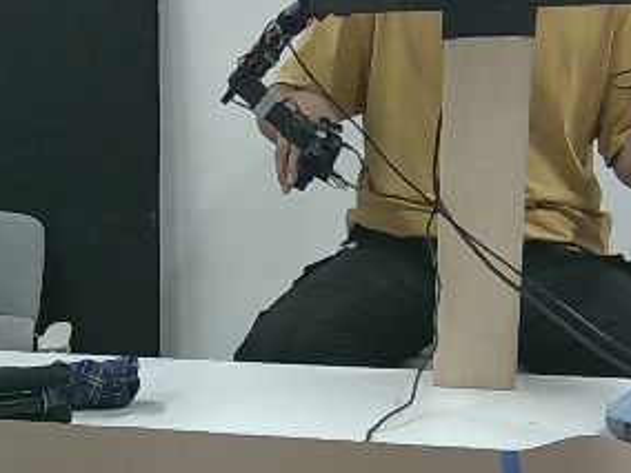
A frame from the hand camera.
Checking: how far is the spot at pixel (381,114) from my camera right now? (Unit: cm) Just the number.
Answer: 168.1
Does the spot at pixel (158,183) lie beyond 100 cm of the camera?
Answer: yes
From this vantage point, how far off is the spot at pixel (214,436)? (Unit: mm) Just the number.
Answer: 633
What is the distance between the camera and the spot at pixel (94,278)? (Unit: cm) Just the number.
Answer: 243.5
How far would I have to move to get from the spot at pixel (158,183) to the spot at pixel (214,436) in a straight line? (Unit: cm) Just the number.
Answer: 183.6
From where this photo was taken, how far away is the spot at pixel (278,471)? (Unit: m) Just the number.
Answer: 0.566
